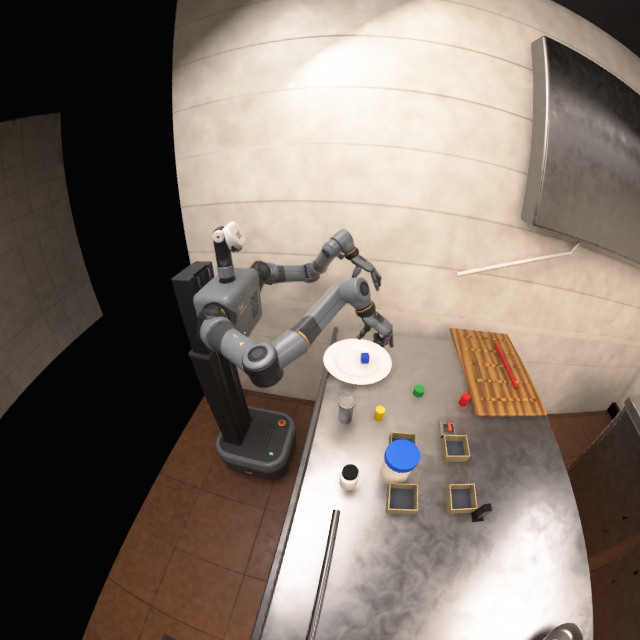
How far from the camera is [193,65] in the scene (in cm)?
93.1

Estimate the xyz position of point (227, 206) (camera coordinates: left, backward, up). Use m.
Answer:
(0.519, -1.394, 0.637)

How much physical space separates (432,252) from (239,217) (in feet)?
3.508

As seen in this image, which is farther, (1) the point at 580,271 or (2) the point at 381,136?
(1) the point at 580,271

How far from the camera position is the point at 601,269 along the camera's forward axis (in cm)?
108.7

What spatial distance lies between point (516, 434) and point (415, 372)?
51.9cm

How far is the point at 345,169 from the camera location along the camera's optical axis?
3.915ft

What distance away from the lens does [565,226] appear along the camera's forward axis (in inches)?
35.41

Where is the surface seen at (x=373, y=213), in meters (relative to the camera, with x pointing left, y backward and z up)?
(-0.268, -1.291, 0.534)

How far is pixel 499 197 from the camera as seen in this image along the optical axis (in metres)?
1.092

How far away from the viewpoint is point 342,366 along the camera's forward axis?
116.3cm

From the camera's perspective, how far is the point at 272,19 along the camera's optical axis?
0.762 m

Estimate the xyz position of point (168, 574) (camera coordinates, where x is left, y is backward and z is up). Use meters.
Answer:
(0.863, -0.907, -1.451)

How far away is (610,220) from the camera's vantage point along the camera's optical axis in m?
0.783

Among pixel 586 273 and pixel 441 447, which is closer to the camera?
pixel 441 447

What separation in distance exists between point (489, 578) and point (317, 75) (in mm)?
2000

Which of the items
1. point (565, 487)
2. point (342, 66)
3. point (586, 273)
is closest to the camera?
point (565, 487)

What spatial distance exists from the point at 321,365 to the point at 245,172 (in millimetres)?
1331

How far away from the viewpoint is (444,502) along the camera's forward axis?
643 mm

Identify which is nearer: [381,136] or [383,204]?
[381,136]

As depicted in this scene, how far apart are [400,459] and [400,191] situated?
1.156 metres

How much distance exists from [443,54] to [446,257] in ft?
3.544

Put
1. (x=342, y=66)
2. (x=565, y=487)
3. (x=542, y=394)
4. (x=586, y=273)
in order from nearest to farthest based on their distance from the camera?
1. (x=565, y=487)
2. (x=342, y=66)
3. (x=586, y=273)
4. (x=542, y=394)
